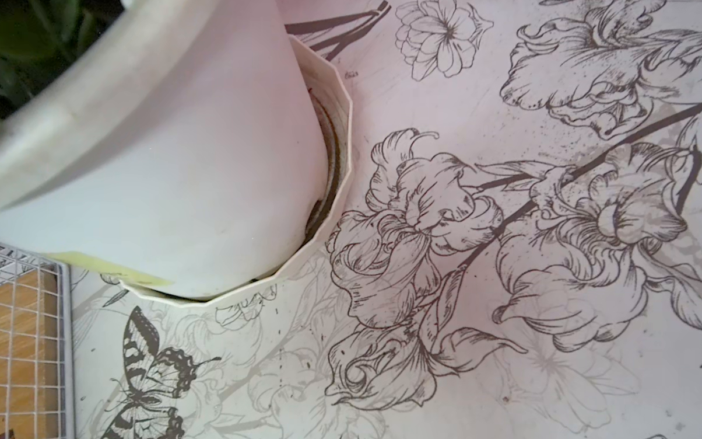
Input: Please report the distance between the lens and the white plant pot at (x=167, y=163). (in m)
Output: I'd say 0.118 m.
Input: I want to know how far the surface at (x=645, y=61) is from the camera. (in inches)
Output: I'd estimate 8.4 in.
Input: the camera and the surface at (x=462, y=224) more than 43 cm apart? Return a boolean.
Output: false
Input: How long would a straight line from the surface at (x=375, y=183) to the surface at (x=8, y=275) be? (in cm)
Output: Somewhere around 24.1 cm.
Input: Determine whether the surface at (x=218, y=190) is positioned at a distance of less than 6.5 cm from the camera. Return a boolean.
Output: false
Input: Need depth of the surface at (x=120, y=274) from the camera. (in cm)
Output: Looks like 16.1 cm.
